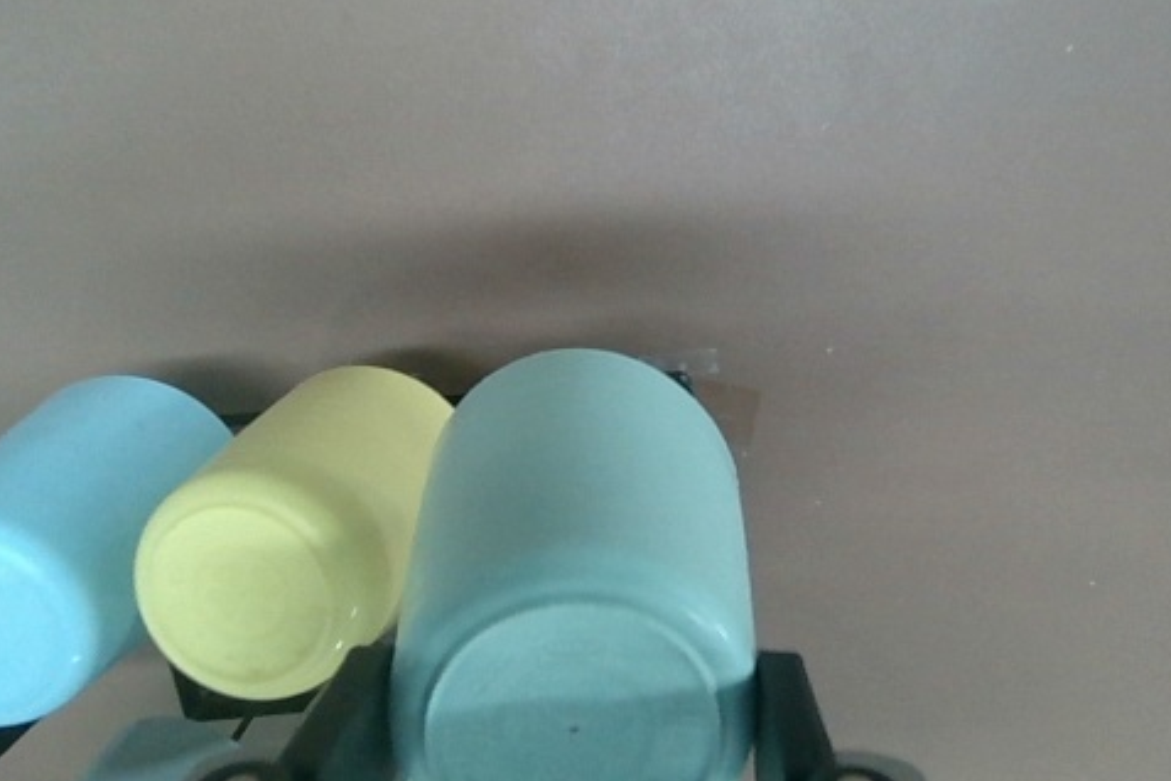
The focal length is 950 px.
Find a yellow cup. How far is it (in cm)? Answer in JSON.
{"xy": [276, 556], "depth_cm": 22.0}
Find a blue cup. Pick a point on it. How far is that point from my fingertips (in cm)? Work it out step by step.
Where the fingertips would meet: pixel (581, 698), depth ≈ 16.4 cm
Blue cup: pixel (575, 620), depth ≈ 13.6 cm
Forward = object depth - fingertip depth = 13.6 - 16.4 = -2.8 cm
Right of the fingertips ≈ 0.1 cm
Down from the fingertips ≈ -2.1 cm
Straight-line distance = sqrt(forward^2 + right^2 + down^2) = sqrt((-2.8)^2 + 0.1^2 + (-2.1)^2) = 3.5 cm
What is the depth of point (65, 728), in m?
0.413
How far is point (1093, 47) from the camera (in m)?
0.340
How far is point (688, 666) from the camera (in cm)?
13.8
